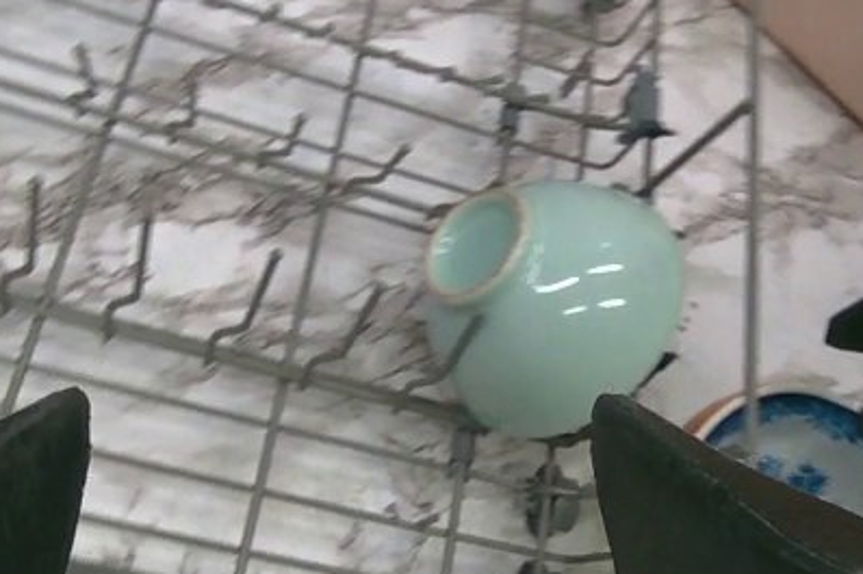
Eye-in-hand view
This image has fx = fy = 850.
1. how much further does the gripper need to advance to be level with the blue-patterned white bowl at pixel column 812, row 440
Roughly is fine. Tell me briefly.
Estimated 124 millimetres.
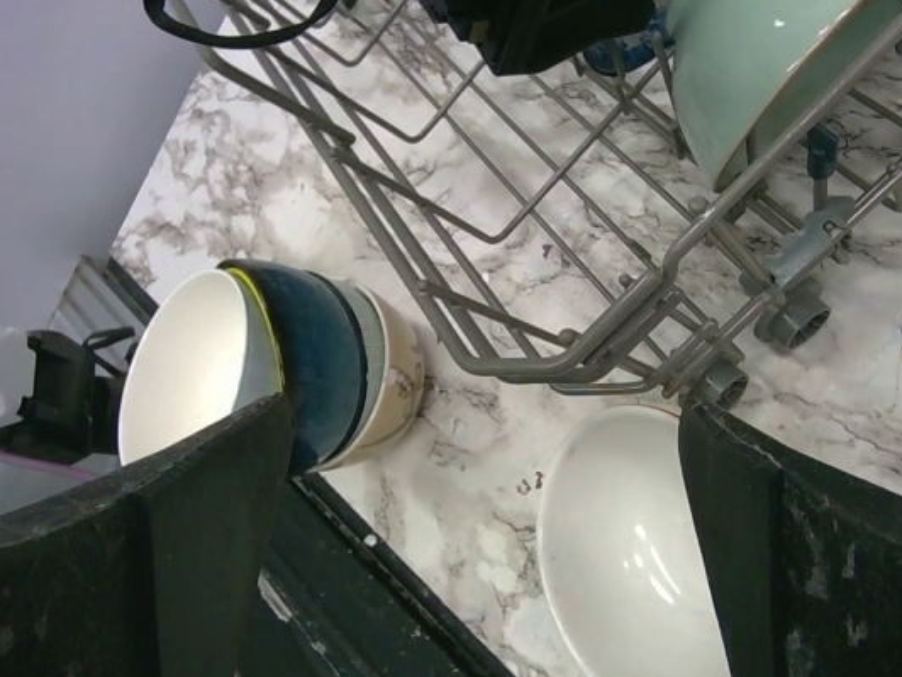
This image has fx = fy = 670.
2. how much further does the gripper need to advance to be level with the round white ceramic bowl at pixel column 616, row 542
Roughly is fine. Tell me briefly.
Estimated 38 millimetres.
